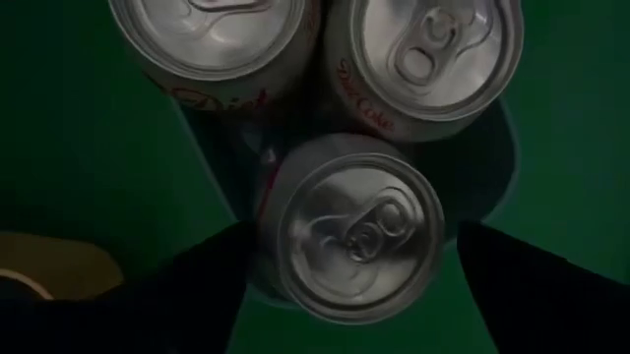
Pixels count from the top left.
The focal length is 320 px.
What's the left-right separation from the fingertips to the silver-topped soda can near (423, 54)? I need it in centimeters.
2.0 centimeters right.
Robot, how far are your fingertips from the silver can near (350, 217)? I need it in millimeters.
16 millimeters.
